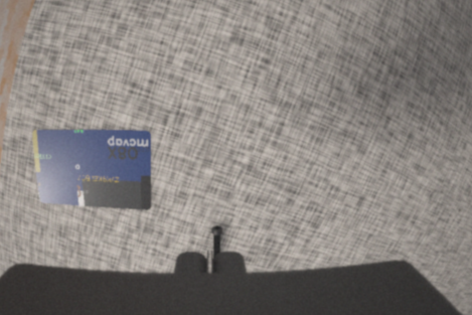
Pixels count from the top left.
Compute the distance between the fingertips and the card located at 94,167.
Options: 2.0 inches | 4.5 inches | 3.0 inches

4.5 inches

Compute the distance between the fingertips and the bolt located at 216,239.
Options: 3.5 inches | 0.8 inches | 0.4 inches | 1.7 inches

3.5 inches

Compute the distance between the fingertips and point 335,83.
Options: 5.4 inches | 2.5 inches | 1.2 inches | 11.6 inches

5.4 inches

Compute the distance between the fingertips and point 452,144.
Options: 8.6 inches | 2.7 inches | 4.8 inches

8.6 inches

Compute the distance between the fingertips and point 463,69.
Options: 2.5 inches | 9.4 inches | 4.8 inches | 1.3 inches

9.4 inches

